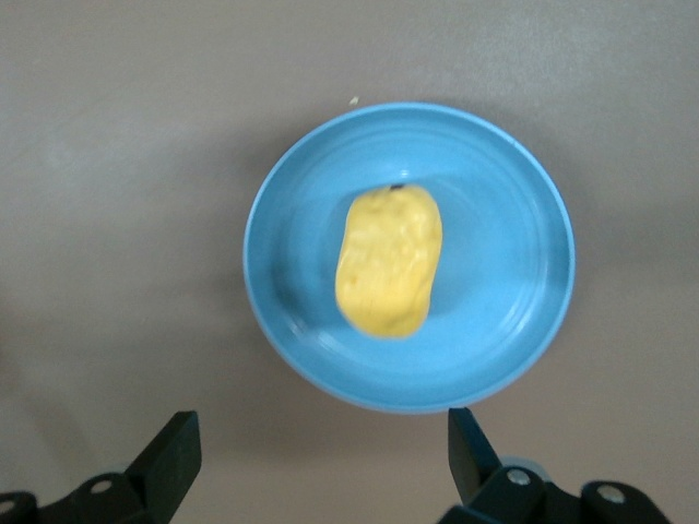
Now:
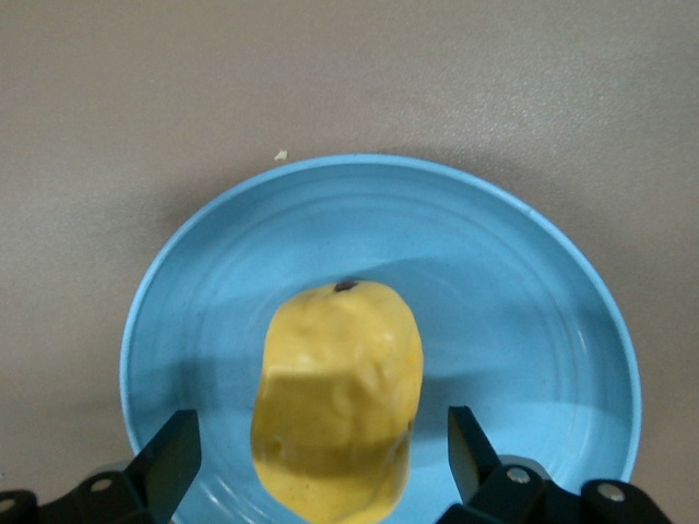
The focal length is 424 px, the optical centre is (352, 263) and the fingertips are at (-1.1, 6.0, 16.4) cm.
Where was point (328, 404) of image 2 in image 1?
[386, 253]
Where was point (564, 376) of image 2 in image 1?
[531, 257]
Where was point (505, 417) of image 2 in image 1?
[490, 283]
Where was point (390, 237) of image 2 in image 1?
[425, 159]
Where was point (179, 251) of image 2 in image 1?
[288, 164]
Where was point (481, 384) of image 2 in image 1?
[477, 260]
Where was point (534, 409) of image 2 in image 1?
[509, 279]
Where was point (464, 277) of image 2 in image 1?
[471, 187]
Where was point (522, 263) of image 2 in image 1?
[510, 179]
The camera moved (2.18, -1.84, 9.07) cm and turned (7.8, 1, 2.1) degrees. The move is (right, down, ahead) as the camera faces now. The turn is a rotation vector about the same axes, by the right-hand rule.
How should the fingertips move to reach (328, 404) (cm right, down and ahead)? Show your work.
Same point in image 1: (386, 253)
Lens distortion: small
Without the rotation = (386, 253) rotated by (-7.8, -1, -2.1) degrees = (379, 310)
Disparity in y = 310 − 404 = -94 px
Pixels from centre = 310 − 263 = 47 px
Depth = (focal length × move down − pixels from centre × move ahead) / disparity = (424 × (-1.84) − 47 × 9.07) / (-94) = (-780.16 − 426.29) / (-94) = -1206.45 / (-94) = 12.8 cm
Right of the camera = (x − centre x) × depth / focal length = (328 − 352) × 12.8 / 424 = -0.7 cm
Down from the camera = (y − centre y) × depth / focal length = (404 − 263) × 12.8 / 424 = 4.3 cm
From the fingertips = (right, down, depth) − fingertips = (-0.7, 4.3, 12.8) − (-1.1, 6.0, 16.4) = (0.4, -1.7, -3.6) cm
Between the fingers? no
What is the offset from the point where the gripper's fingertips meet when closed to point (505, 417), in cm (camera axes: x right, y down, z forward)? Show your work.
Same point in image 1: (490, 283)
Lens distortion: small
Without the rotation = (490, 283) rotated by (-7.8, -1, -2.1) degrees = (486, 336)
Disparity in y = 336 − 417 = -81 px
Pixels from centre = 336 − 263 = 73 px
Depth = (focal length × move down − pixels from centre × move ahead) / disparity = (424 × (-1.84) − 73 × 9.07) / (-81) = (-780.16 − 662.11) / (-81) = -1442.27 / (-81) = 17.8 cm
Right of the camera = (x − centre x) × depth / focal length = (505 − 352) × 17.8 / 424 = 6.4 cm
Down from the camera = (y − centre y) × depth / focal length = (417 − 263) × 17.8 / 424 = 6.5 cm
From the fingertips = (right, down, depth) − fingertips = (6.4, 6.5, 17.8) − (-1.1, 6.0, 16.4) = (7.5, 0.5, 1.4) cm
Between the fingers? no
